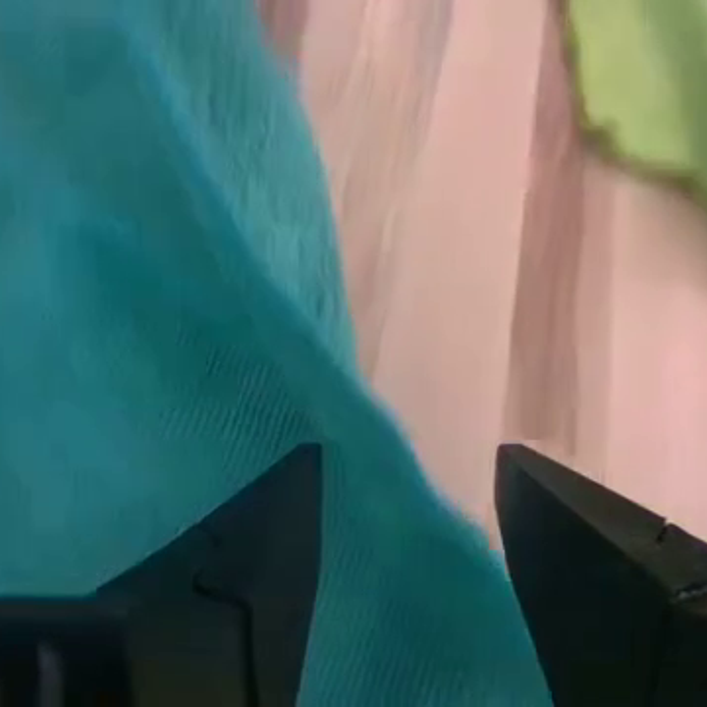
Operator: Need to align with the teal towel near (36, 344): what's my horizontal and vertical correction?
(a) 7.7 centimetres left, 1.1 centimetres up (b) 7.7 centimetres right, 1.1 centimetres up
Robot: a
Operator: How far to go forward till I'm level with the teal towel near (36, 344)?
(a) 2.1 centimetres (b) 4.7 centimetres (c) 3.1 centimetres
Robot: c
